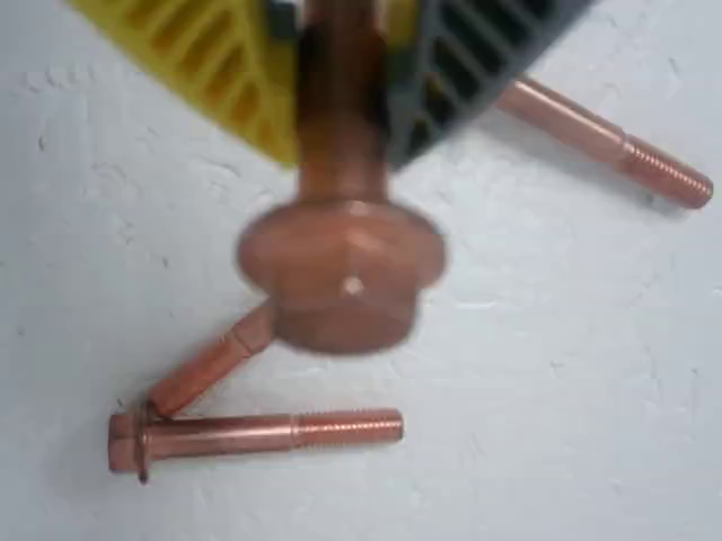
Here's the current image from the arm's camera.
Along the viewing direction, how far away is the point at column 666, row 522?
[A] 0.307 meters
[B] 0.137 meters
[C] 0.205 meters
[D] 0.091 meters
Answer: C
